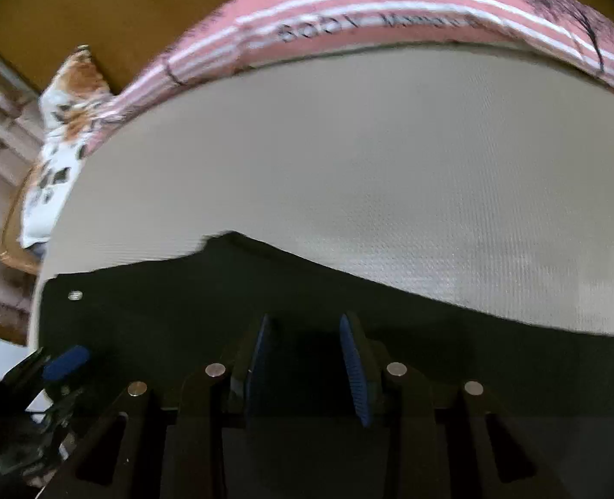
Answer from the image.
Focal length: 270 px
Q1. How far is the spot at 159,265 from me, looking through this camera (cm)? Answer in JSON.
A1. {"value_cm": 19.7}

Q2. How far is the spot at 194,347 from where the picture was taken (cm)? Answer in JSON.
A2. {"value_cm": 15.3}

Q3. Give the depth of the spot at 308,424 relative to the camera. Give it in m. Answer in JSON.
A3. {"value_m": 0.111}

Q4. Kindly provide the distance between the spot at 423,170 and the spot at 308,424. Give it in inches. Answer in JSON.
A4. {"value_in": 6.6}

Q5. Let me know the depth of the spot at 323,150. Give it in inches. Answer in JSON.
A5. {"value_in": 7.7}

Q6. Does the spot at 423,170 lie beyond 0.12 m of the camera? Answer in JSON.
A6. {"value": true}

